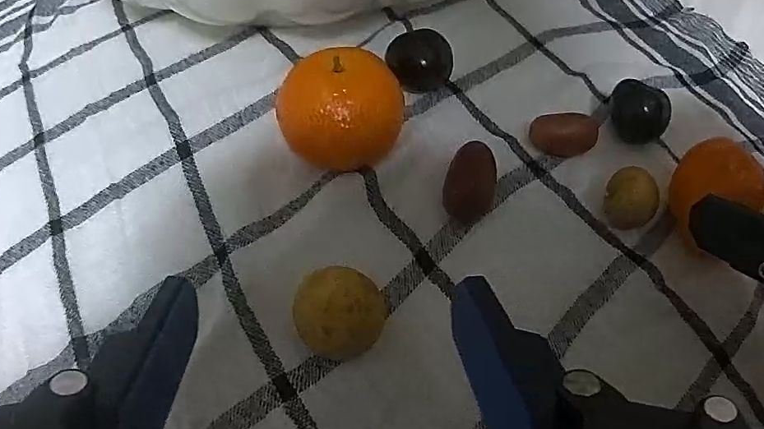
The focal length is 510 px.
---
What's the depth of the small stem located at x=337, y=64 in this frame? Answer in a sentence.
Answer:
The distance from the camera to the small stem located at x=337, y=64 is 171 mm.
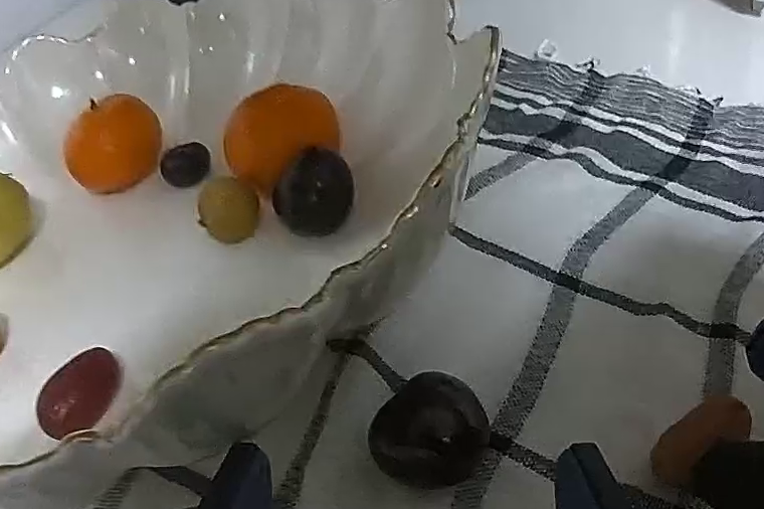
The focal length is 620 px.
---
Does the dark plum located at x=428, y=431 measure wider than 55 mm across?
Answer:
no
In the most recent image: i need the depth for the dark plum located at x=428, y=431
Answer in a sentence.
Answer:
Judging by eye, the dark plum located at x=428, y=431 is 141 mm from the camera.
